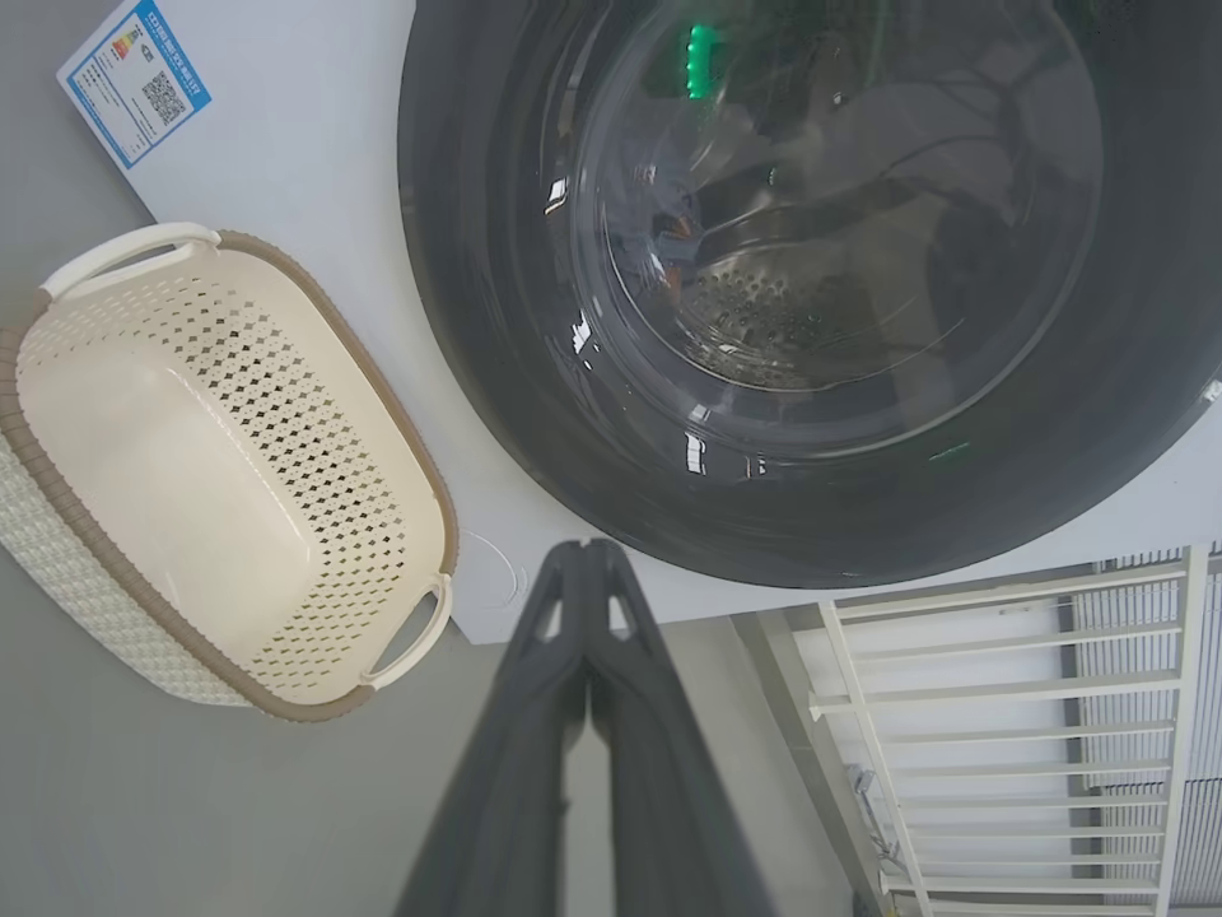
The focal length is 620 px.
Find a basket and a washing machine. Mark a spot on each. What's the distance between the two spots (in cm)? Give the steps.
Basket: pixel (199, 475), depth ≈ 46.4 cm
Washing machine: pixel (861, 301), depth ≈ 38.5 cm
Gap across the image ≈ 47.6 cm
Depth gap = 46.4 − 38.5 = 7.9 cm
Total distance = √(gap across the image² + depth gap²) = √(47.6² + 7.9²) = 48.3 cm
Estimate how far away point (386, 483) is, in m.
0.498
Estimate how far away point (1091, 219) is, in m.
0.309
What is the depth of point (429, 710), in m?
0.599
